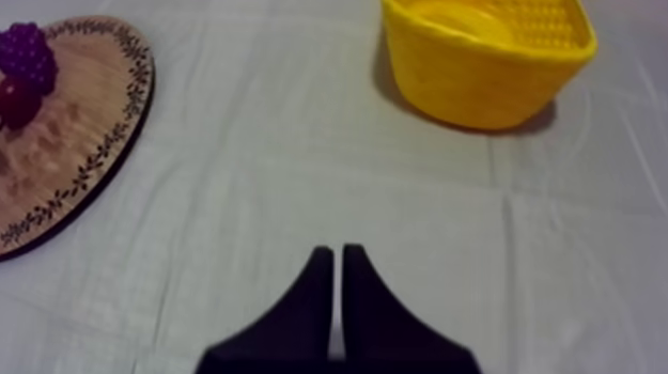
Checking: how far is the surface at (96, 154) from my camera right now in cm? The distance between the lens and the surface at (96, 154) is 30.4 centimeters.
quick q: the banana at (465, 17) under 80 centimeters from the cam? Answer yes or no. Yes
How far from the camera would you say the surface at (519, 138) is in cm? The surface at (519, 138) sits 34.1 centimeters from the camera.
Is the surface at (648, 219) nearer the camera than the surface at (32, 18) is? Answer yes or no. Yes
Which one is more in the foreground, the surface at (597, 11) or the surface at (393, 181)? When the surface at (597, 11) and the surface at (393, 181) are compared by distance to the camera, the closer is the surface at (393, 181).
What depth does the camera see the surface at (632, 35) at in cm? Relative to the camera, the surface at (632, 35) sits at a depth of 45.8 centimeters.
